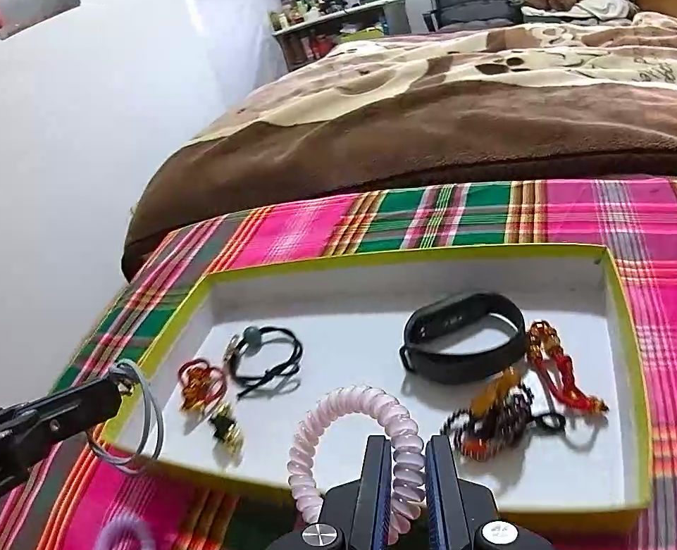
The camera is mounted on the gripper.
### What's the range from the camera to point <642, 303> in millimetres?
207 millimeters

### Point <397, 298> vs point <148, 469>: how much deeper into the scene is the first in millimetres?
58 millimeters

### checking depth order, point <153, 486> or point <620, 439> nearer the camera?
point <620, 439>

